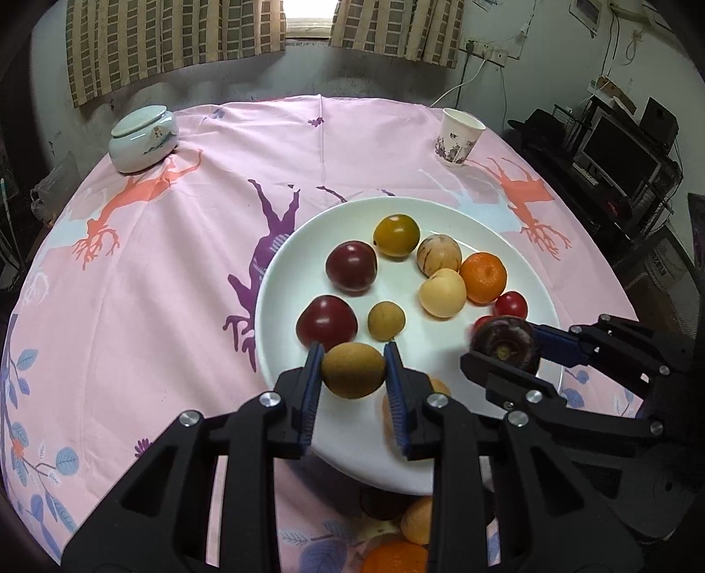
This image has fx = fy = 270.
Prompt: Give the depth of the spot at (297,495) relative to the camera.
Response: 129mm

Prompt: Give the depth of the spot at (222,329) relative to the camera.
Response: 190mm

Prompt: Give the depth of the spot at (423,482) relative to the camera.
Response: 121mm

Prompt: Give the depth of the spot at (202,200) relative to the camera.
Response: 278mm

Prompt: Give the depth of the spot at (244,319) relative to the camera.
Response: 192mm

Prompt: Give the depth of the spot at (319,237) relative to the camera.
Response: 226mm

